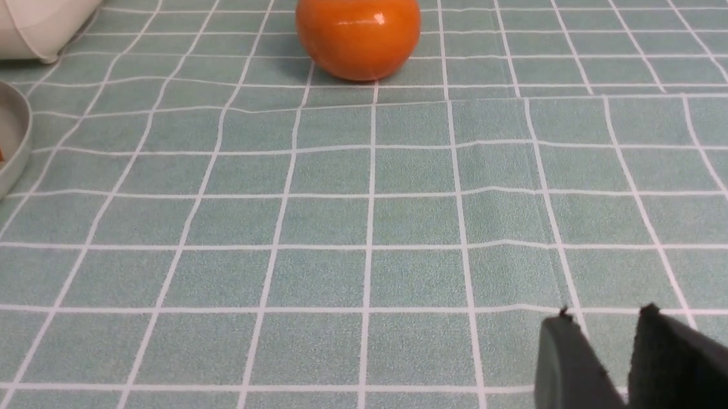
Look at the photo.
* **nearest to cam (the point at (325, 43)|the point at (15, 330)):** The point at (15, 330).
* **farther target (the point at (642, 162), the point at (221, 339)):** The point at (642, 162).
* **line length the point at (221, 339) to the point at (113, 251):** 86 millimeters.
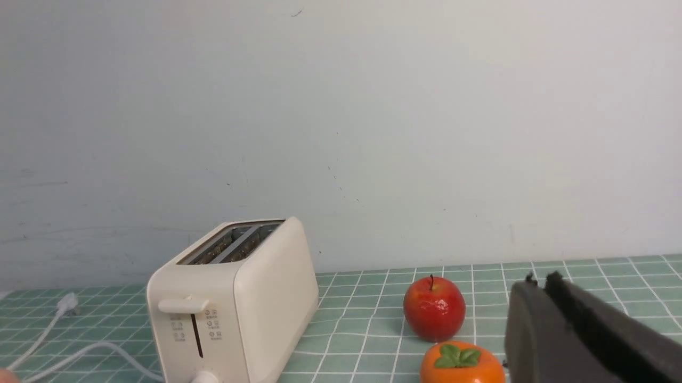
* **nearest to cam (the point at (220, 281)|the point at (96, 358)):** The point at (220, 281).
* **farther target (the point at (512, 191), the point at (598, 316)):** The point at (512, 191).
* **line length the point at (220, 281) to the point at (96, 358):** 356 millimeters.
